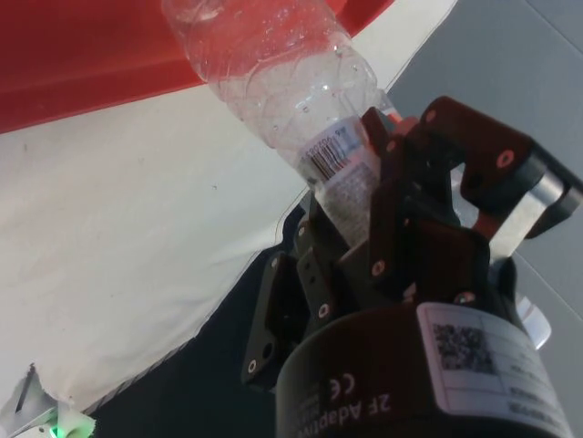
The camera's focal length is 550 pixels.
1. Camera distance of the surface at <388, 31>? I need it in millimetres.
540 millimetres from the camera.
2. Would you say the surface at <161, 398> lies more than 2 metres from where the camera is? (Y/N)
N
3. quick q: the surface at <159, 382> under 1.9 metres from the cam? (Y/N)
Y
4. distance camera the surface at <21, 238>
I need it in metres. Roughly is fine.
0.36 metres or so.
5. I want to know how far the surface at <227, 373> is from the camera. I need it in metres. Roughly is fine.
The surface at <227, 373> sits about 1.19 metres away.
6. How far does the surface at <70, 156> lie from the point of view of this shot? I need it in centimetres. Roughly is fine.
It's about 33 centimetres away.
